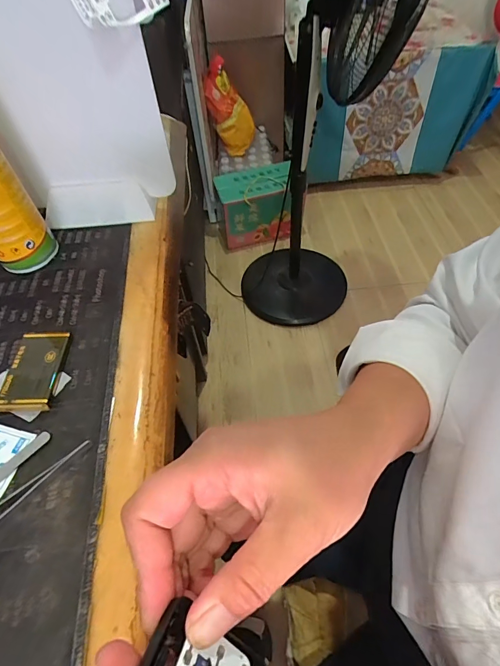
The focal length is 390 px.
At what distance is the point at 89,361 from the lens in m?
0.360

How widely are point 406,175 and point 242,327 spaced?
1059mm

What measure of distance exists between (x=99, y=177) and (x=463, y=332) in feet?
1.413

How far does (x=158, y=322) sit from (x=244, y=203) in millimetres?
1068

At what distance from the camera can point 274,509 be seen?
6.49 inches

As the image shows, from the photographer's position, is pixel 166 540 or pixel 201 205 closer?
pixel 166 540

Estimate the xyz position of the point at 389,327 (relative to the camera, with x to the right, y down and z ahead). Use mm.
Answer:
(111, -4, 307)

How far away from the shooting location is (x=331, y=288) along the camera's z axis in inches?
54.84

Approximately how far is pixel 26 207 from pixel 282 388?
92.0 centimetres

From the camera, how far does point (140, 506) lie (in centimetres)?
16.1

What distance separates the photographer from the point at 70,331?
0.381 metres

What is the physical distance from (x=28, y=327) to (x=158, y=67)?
0.999 m

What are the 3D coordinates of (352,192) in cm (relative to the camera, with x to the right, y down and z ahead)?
(44.9, -61.5, 169.5)

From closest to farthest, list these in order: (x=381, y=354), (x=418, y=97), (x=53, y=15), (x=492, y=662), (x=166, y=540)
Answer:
(x=166, y=540) < (x=492, y=662) < (x=381, y=354) < (x=53, y=15) < (x=418, y=97)

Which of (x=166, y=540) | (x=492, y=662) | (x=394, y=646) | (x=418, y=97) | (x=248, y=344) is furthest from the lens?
(x=418, y=97)

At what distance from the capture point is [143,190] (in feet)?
1.586

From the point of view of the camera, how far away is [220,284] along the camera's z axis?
1419 mm

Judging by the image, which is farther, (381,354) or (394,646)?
(394,646)

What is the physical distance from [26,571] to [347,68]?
0.864 m

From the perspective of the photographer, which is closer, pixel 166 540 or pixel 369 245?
pixel 166 540

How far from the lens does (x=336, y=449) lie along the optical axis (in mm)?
174

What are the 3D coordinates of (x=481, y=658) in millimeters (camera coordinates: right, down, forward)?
(119, 167, 196)

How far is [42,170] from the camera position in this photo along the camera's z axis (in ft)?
1.499
